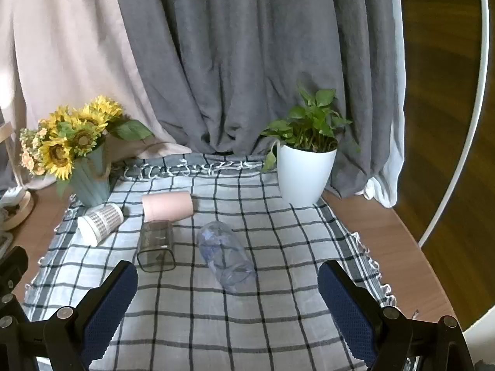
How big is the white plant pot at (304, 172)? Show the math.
True size ≈ 11.7 cm
Edges: (277, 173), (327, 180)
Apparent size = √((327 − 277)² + (180 − 173)²) = 50 px
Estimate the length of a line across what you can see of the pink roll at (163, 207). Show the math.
True size ≈ 10.5 cm
Edges: (143, 210), (192, 204)
Apparent size = √((192 − 143)² + (210 − 204)²) = 49 px
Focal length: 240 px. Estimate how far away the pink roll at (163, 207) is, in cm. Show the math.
Distance = focal length × true size / apparent size = 240 × 10.5 / 49 = 51.4 cm
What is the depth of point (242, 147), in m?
0.661
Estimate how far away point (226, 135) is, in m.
0.690
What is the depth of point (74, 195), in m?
0.618
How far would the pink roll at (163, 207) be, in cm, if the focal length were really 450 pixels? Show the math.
Distance = focal length × true size / apparent size = 450 × 10.5 / 49 = 96.4 cm
